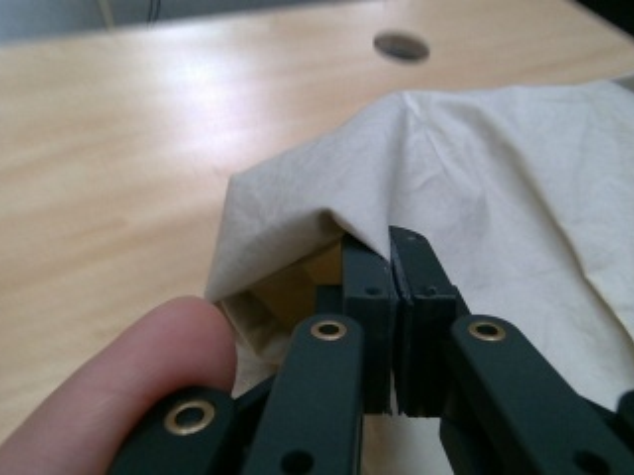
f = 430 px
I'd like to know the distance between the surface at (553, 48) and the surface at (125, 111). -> 370 millimeters.
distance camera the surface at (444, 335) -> 79 millimeters.
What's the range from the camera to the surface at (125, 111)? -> 276 millimeters.
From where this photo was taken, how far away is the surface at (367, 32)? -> 368 millimeters.
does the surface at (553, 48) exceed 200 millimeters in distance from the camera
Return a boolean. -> True
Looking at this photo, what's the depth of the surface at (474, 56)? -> 363 millimeters.
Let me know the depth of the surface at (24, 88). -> 280 millimeters.
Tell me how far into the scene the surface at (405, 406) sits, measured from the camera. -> 82 millimeters.
